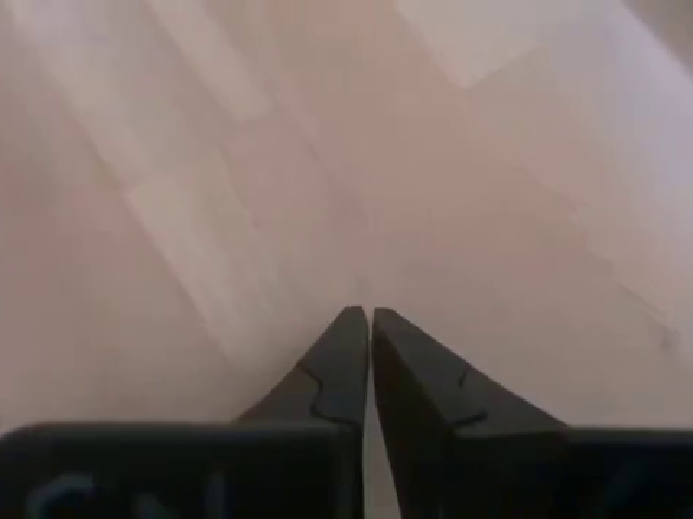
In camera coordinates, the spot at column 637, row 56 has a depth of 0.147 m.
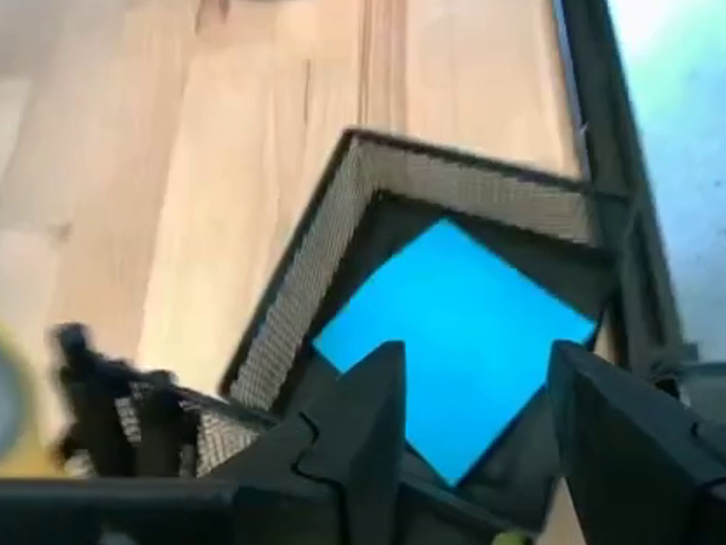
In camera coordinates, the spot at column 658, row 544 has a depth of 0.066 m.
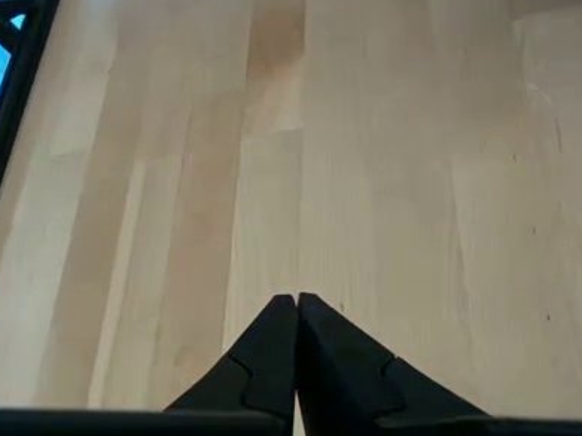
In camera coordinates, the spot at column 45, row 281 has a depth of 0.353 m.
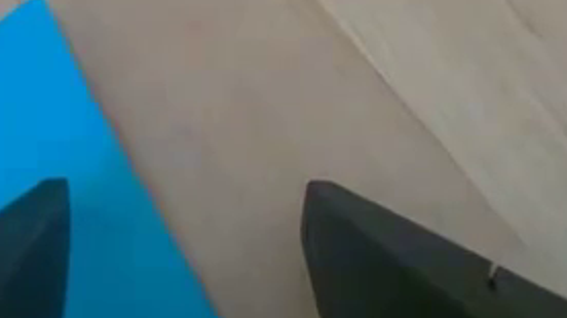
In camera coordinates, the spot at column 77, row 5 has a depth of 0.127 m.
